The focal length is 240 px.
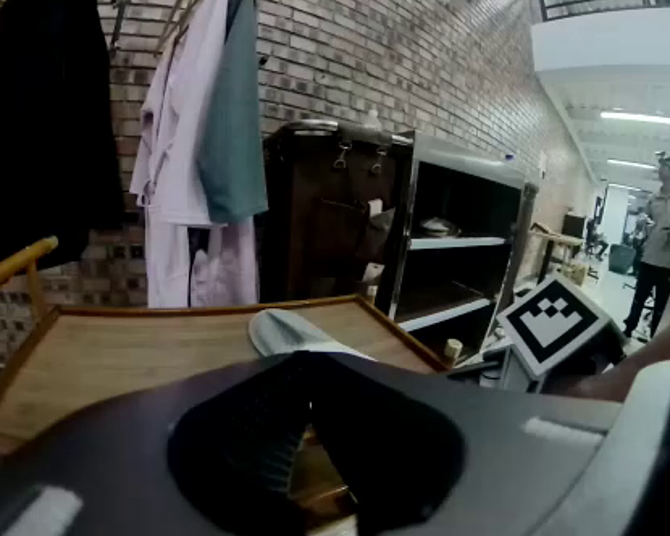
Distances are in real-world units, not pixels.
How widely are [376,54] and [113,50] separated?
107.9 cm

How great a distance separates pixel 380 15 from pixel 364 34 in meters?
0.19

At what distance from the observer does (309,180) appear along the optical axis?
1.742ft

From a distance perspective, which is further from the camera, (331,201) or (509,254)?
(509,254)

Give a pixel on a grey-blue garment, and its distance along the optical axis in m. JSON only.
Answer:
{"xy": [233, 117], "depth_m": 0.340}

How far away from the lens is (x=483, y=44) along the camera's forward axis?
126.0cm

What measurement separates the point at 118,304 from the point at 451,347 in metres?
1.03

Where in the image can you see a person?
(659, 236)

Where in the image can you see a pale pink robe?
(173, 133)

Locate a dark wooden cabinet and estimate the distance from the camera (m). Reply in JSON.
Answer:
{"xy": [325, 213], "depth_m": 0.537}

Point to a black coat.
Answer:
[36,117]

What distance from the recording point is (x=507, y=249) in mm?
1068

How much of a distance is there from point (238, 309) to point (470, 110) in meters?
1.83

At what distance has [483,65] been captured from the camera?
4.314 ft

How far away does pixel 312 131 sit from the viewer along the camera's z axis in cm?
49.1

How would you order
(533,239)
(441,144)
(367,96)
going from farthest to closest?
(533,239)
(367,96)
(441,144)

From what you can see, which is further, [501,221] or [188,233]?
[501,221]

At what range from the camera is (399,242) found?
655 millimetres

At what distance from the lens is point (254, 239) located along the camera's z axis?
1.753 ft

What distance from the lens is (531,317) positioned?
154 millimetres

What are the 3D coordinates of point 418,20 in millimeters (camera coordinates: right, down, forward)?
(514, -1350, 924)

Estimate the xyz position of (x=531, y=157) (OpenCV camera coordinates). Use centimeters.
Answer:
(222.5, -114.3, 216.6)
